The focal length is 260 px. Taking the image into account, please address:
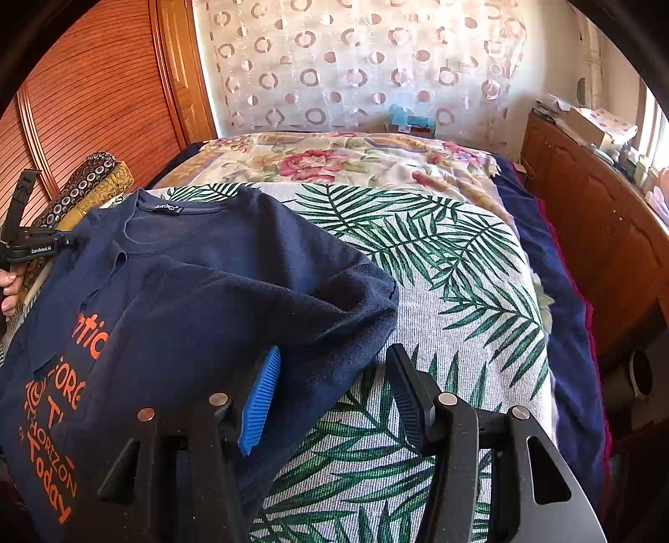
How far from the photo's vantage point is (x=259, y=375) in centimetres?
9.4

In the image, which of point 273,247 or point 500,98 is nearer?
point 273,247

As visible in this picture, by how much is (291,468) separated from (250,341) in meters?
0.071

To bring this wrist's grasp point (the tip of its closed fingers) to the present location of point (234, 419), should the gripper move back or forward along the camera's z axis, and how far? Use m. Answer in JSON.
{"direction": "back", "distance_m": 0.058}

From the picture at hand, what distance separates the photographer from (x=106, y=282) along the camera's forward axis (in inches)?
7.12

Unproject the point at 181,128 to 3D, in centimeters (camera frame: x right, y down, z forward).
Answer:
(-71.4, -76.2, 94.5)

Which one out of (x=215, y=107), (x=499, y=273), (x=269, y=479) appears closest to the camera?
(x=269, y=479)

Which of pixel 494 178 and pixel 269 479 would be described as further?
pixel 494 178

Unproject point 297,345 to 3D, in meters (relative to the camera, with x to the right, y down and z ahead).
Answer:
(-0.017, 0.028, 0.129)

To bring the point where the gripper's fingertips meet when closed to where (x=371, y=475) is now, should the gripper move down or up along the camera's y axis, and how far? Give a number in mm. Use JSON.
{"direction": "down", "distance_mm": 47}

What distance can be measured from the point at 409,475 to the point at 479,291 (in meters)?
0.126

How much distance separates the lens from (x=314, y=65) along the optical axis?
1301mm

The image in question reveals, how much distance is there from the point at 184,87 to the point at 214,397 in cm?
221.1

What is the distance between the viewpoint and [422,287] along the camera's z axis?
0.172 m

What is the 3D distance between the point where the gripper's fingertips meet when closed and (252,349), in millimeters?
45

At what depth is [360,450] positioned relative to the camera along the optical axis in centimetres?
10.6

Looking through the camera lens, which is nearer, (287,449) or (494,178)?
(287,449)

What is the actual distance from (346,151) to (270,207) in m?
0.883

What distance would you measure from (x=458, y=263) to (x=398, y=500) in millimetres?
162

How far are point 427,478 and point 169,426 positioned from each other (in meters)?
0.108

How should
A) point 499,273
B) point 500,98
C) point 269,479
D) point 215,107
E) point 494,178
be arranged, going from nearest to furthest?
point 269,479, point 499,273, point 494,178, point 500,98, point 215,107

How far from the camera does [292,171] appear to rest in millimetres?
886

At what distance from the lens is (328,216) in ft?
0.773

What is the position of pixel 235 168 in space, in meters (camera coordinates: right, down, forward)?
(-0.374, -0.467, 0.916)

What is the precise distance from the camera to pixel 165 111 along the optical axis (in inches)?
32.01

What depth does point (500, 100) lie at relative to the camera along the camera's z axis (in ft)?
3.630

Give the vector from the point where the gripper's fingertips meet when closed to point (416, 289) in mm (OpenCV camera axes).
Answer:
(55, -36, 41)
